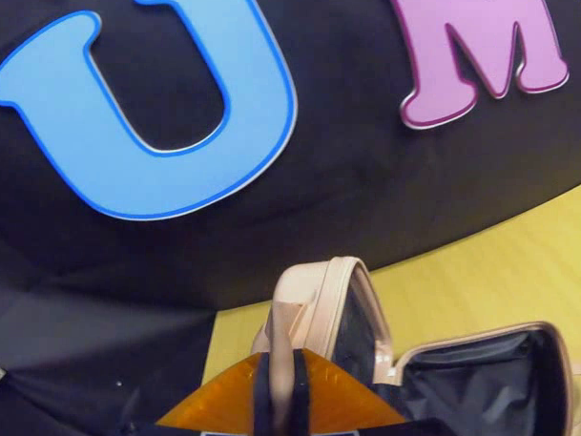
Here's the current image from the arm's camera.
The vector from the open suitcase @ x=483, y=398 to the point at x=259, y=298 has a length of 0.399 meters.
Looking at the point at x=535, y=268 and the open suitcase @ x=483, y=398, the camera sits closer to the open suitcase @ x=483, y=398.
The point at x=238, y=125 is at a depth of 0.300 meters.
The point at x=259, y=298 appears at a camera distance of 0.511 meters.
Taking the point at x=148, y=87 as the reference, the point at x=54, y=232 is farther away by 0.073 meters.
